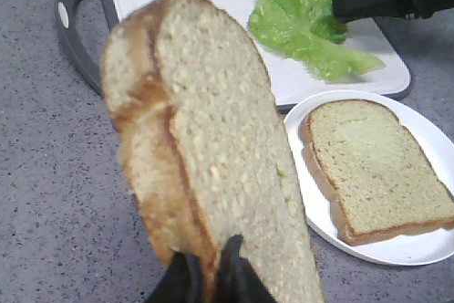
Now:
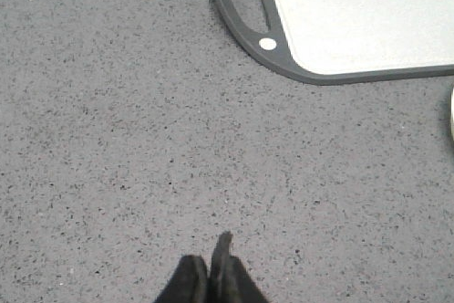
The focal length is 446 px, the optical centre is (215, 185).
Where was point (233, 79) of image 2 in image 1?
[82, 120]
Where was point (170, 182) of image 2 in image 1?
[14, 233]
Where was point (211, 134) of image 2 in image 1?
[58, 179]
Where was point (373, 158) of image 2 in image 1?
hidden
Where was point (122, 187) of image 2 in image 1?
out of view
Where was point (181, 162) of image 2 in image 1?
[26, 211]
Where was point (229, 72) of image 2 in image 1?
[78, 112]
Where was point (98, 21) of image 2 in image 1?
out of view
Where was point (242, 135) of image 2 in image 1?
[90, 178]
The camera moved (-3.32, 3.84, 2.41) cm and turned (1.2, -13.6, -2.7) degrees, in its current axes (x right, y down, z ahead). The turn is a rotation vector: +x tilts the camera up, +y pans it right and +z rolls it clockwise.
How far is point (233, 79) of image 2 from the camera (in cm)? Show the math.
Match in image 1: (82, 120)
Lens distortion: small
With the camera's turn undone = (82, 120) rotated by (-1.2, 13.6, 2.7) degrees = (195, 128)
Disparity in y = 128 − 79 = 49 px
Pixels from centre = 128 − 185 = -57 px
Depth = (focal length × move down − pixels from centre × move ahead) / disparity = (446 × 3.84 − (-57) × 2.41) / 49 = (1712.64 − (-137.37)) / 49 = 1850.01 / 49 = 37.8 cm
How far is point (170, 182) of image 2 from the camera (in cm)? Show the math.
Match in image 1: (14, 233)
Lens distortion: small
With the camera's turn undone = (14, 233) rotated by (-1.2, 13.6, 2.7) degrees = (129, 232)
Disparity in y = 232 − 182 = 50 px
Pixels from centre = 232 − 185 = 47 px
Depth = (focal length × move down − pixels from centre × move ahead) / disparity = (446 × 3.84 − 47 × 2.41) / 50 = (1712.64 − 113.27) / 50 = 1599.37 / 50 = 32.0 cm
